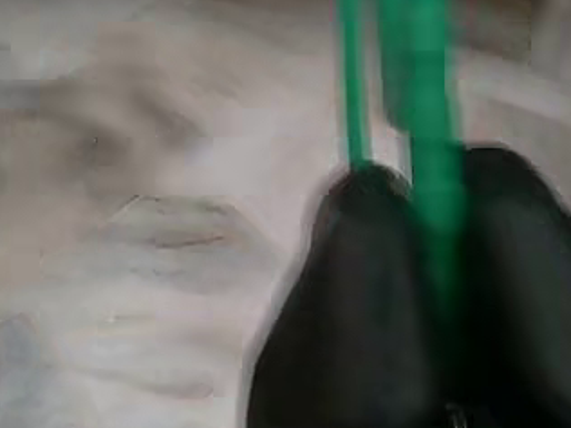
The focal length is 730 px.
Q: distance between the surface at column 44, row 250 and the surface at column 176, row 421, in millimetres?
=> Best guess: 304 millimetres.
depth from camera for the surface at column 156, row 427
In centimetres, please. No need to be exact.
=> 84 centimetres.
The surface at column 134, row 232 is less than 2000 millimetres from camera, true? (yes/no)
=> yes
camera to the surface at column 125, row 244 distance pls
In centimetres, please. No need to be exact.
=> The surface at column 125, row 244 sits about 99 centimetres away.
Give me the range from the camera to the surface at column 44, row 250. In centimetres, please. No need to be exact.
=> The surface at column 44, row 250 sits about 98 centimetres away.
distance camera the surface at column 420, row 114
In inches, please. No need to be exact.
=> Estimated at 3 inches.
